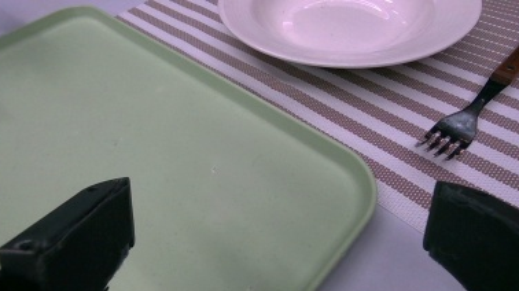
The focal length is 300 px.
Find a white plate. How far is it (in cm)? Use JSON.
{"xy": [332, 33], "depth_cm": 26.4}
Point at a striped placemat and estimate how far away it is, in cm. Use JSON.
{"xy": [375, 106], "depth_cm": 21.8}
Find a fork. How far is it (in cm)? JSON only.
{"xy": [449, 136], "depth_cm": 19.4}
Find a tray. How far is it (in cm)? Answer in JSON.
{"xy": [89, 107], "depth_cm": 24.0}
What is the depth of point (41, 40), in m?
0.31
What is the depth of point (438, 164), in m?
0.18
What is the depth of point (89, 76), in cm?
26.5
